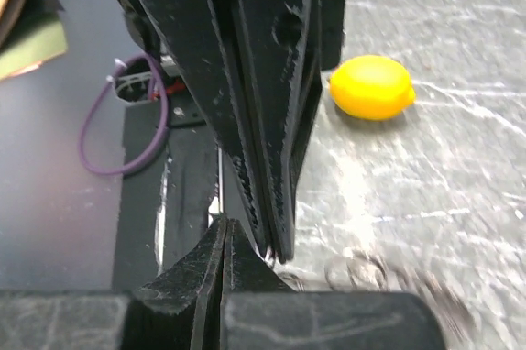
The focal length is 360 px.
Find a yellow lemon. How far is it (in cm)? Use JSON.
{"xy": [372, 88], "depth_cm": 37.3}
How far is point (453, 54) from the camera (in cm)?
43.7
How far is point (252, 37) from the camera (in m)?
0.097
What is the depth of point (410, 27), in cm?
46.9
